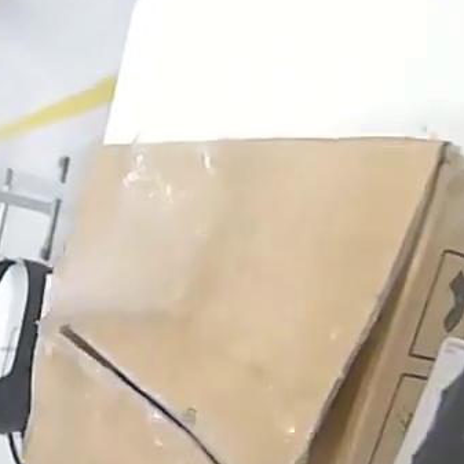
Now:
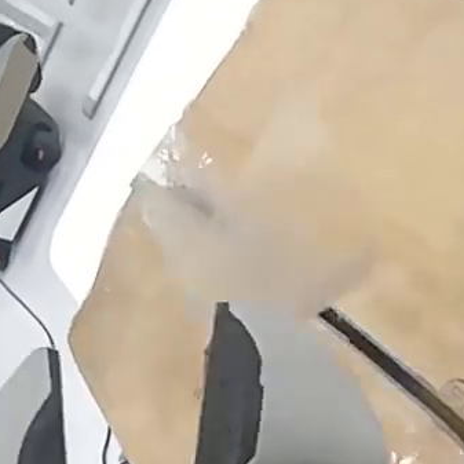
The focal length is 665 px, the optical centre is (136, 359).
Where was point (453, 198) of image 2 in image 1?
[179, 284]
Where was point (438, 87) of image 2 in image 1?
[167, 210]
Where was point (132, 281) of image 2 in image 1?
[49, 402]
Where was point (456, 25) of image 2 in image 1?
[171, 165]
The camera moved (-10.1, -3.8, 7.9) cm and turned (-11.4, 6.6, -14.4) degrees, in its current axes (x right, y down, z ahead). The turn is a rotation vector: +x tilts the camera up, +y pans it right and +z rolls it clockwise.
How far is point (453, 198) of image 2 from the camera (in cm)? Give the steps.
Match in image 1: (179, 284)
Lens distortion: too large to triangulate
Estimated depth ~ 20.8 cm
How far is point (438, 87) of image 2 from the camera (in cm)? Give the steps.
Match in image 1: (167, 210)
Lens distortion: too large to triangulate
Estimated depth ~ 22.6 cm
